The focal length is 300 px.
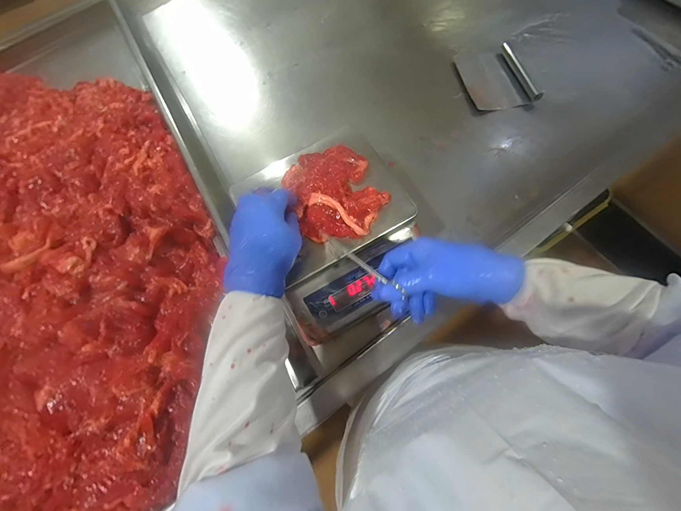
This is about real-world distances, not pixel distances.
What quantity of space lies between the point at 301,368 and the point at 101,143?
0.54 meters

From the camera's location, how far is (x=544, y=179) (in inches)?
21.90

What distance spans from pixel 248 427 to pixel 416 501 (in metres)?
0.14

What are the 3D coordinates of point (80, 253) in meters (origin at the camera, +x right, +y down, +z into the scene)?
(-0.412, -0.003, 0.470)

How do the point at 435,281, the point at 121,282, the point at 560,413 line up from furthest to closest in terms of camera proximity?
1. the point at 121,282
2. the point at 435,281
3. the point at 560,413

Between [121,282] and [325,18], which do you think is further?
[325,18]

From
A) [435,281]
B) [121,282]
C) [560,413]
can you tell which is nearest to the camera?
[560,413]

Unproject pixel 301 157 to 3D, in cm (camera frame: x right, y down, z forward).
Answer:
(-5.9, -14.5, 44.2)

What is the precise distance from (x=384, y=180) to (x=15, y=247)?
0.57m

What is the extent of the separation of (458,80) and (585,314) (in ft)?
1.84

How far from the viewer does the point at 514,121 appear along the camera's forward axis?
0.60m

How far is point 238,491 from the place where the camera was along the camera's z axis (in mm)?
208

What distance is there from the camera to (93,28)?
27.05 inches

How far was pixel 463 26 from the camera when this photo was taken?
0.68 metres

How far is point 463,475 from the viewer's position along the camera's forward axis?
16.5cm

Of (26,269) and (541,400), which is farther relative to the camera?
(26,269)

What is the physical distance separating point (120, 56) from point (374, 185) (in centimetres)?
72.8

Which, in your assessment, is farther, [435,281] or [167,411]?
[167,411]

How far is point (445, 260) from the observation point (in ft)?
1.01

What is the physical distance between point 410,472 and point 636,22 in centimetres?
103.2

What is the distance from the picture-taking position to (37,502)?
0.40 m

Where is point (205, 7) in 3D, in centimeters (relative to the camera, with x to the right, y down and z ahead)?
(-33.6, -61.5, 73.8)

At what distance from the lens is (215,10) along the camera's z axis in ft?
2.42
